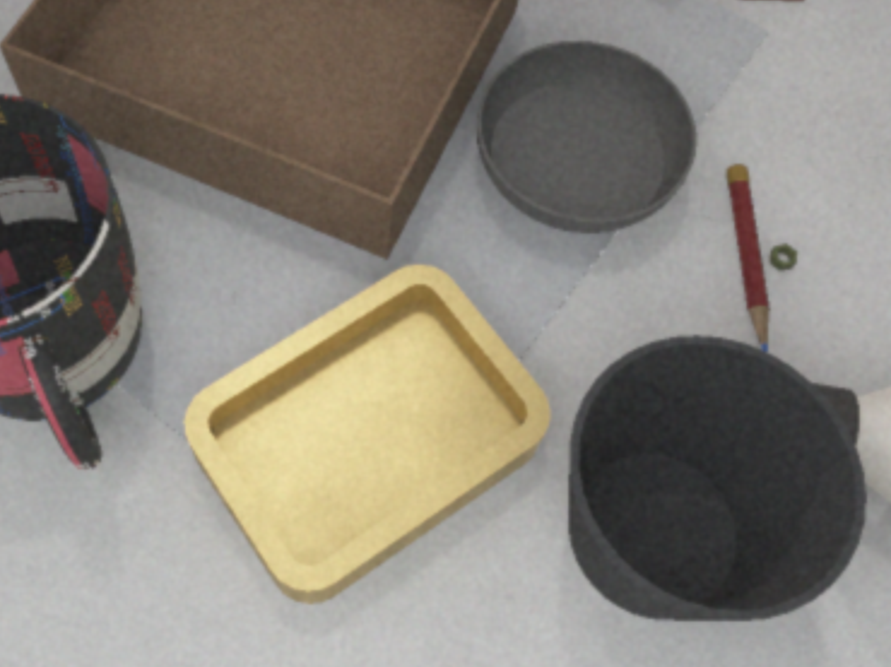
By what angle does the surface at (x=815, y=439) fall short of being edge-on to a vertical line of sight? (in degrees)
11°.
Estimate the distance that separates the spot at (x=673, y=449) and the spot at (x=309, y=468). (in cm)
13.5 centimeters.
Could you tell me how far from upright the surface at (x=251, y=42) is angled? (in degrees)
90°.
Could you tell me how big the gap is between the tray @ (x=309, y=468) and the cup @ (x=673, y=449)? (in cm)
1.5 centimeters.
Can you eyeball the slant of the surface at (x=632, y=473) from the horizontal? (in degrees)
0°.
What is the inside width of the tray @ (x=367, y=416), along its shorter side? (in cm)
6.8 centimeters.
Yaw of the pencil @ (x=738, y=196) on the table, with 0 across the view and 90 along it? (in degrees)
89°.
